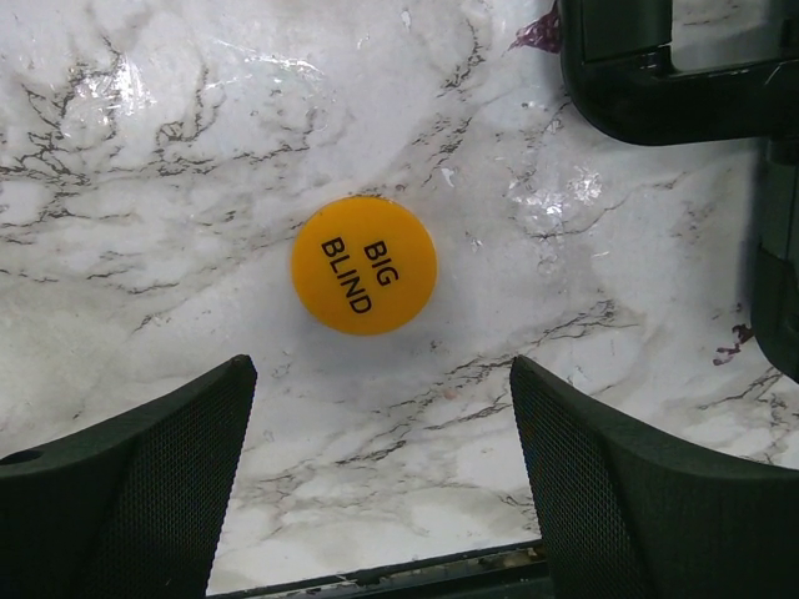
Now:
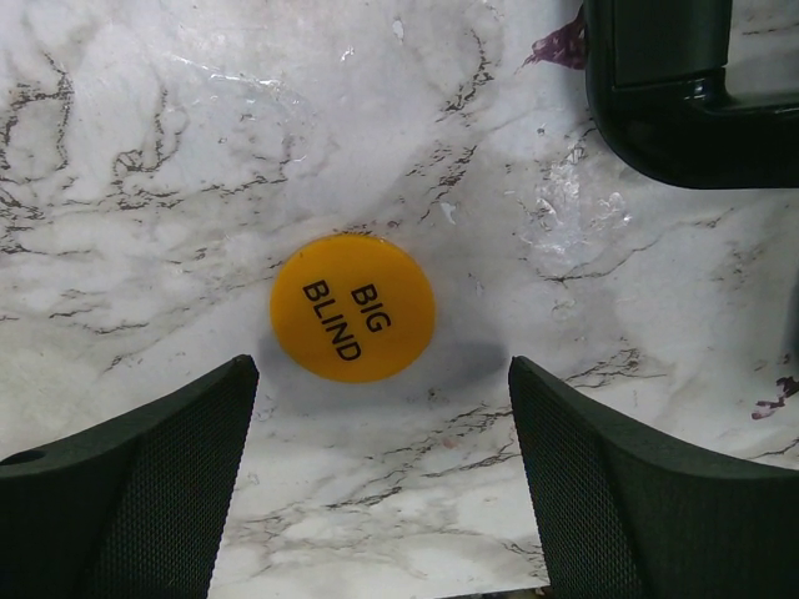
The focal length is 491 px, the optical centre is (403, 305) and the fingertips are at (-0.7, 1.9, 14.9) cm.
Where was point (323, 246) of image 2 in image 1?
[340, 206]
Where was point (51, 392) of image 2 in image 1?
[83, 353]
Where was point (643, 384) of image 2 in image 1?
[619, 334]
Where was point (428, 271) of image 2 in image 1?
[431, 229]
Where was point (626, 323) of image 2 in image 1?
[601, 276]
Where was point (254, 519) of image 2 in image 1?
[267, 478]
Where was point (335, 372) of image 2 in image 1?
[348, 325]
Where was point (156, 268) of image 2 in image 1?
[189, 230]
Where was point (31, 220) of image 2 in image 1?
[79, 186]
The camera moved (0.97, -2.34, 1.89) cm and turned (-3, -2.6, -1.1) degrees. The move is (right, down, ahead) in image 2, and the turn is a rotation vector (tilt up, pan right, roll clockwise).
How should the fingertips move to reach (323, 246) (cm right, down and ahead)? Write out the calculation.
Match in image 1: (340, 206)
Lens distortion: small
Corrected for the turn = (340, 206) rotated by (3, 2.6, 1.1) degrees = (364, 178)
Parallax in y = 178 - 246 = -68 px
Pixels from centre = 178 - 305 = -127 px
Depth = (focal length * move down - pixels from centre * move ahead) / parallax = (491 * (-2.34) - (-127) * 1.89) / (-68) = (-1148.94 - (-240.03)) / (-68) = -908.91 / (-68) = 13.4 cm
Right of the camera = (x - centre x) * depth / focal length = (323 - 403) * 13.4 / 491 = -2.2 cm
Down from the camera = (y - centre y) * depth / focal length = (246 - 305) * 13.4 / 491 = -1.6 cm
Offset = (right, down, depth) - fingertips = (-2.2, -1.6, 13.4) - (-0.7, 1.9, 14.9) = (-1.5, -3.5, -1.5) cm
Is that point where the fingertips would close? no
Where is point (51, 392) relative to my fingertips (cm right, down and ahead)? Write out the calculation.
Match in image 1: (83, 353)
Lens distortion: small
Corrected for the turn = (83, 353) rotated by (3, 2.6, 1.1) degrees = (114, 320)
Parallax in y = 320 - 392 = -72 px
Pixels from centre = 320 - 305 = 15 px
Depth = (focal length * move down - pixels from centre * move ahead) / parallax = (491 * (-2.34) - 15 * 1.89) / (-72) = (-1148.94 - 28.35) / (-72) = -1177.29 / (-72) = 16.4 cm
Right of the camera = (x - centre x) * depth / focal length = (51 - 403) * 16.4 / 491 = -11.8 cm
Down from the camera = (y - centre y) * depth / focal length = (392 - 305) * 16.4 / 491 = 2.9 cm
Offset = (right, down, depth) - fingertips = (-11.8, 2.9, 16.4) - (-0.7, 1.9, 14.9) = (-11.1, 1.0, 1.5) cm
Is that point where the fingertips would close? no
